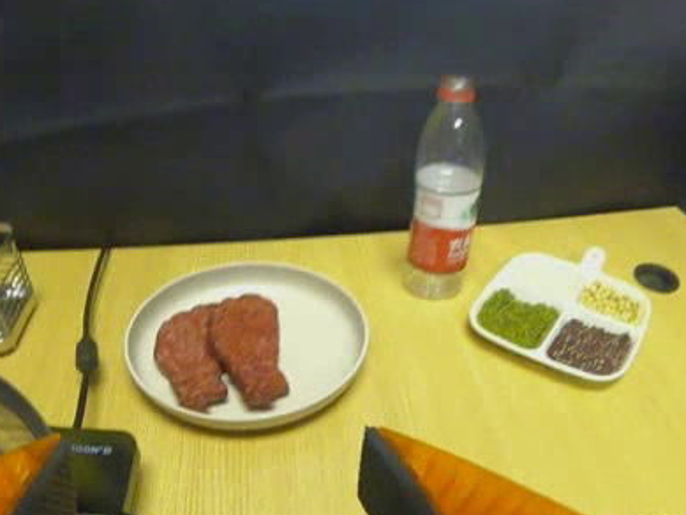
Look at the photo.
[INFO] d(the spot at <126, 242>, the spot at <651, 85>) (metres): 0.69
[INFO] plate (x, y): <328, 321>
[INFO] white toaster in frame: No.
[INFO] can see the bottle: Yes.
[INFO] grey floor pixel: Grey floor not found.
